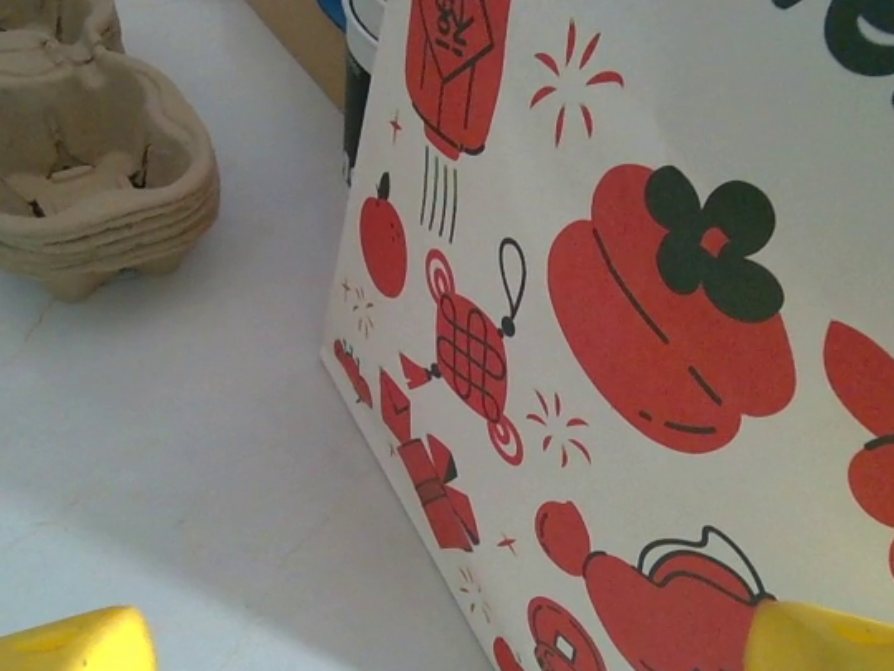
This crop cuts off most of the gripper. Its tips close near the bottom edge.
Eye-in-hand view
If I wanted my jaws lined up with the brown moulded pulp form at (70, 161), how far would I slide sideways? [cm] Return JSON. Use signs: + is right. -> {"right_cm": -18.0}
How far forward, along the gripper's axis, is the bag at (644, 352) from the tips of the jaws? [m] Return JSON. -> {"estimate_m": 0.058}
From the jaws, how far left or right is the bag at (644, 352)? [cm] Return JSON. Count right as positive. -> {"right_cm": 4.1}
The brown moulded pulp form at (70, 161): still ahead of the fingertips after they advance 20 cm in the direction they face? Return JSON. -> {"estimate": true}
